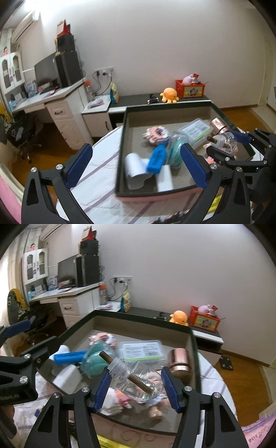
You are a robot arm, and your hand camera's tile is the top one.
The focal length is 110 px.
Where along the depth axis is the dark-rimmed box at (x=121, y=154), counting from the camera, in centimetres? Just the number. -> 17.3
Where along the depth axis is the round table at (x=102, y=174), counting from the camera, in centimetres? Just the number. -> 18.8
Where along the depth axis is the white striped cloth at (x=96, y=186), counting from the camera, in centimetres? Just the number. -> 16.2
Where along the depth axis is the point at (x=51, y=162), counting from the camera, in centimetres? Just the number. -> 94.5
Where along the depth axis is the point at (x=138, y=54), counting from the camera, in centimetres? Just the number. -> 107.0
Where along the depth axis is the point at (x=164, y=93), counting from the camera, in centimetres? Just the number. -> 105.5
